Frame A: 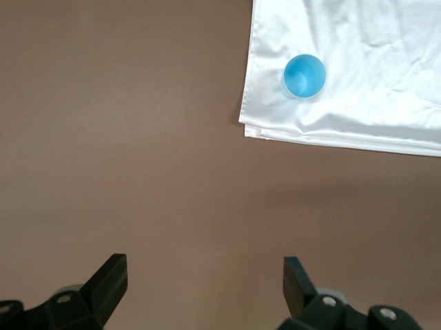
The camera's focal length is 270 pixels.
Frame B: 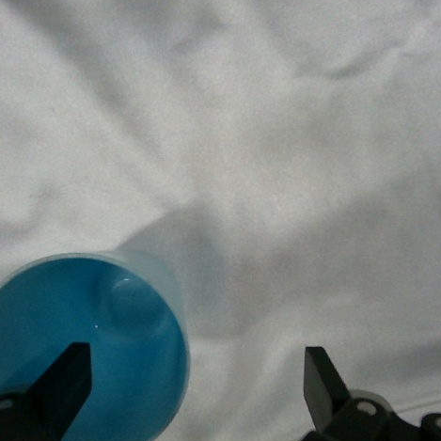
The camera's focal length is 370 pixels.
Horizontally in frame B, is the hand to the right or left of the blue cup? right
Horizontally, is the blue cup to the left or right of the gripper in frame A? right
